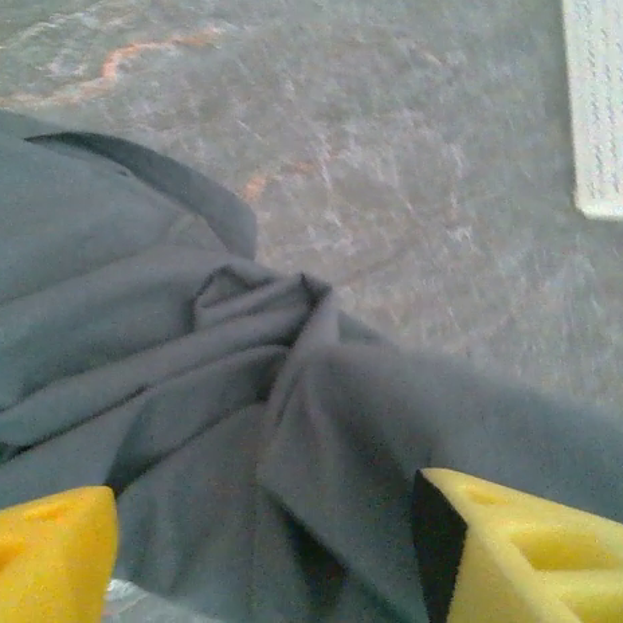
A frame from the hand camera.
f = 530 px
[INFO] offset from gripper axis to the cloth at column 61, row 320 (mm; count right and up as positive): (-97, -47)
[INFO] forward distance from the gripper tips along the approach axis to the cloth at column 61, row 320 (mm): 155
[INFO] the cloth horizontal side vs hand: left
